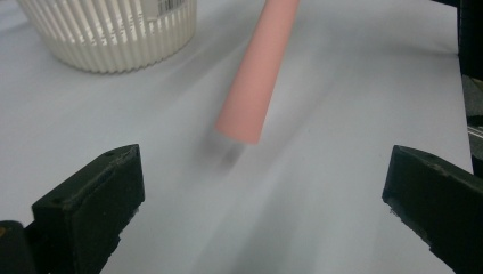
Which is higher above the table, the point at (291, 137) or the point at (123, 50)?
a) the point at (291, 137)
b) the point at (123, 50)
b
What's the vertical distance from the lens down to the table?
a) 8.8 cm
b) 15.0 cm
b
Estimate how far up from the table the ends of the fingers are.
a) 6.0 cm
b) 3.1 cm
a
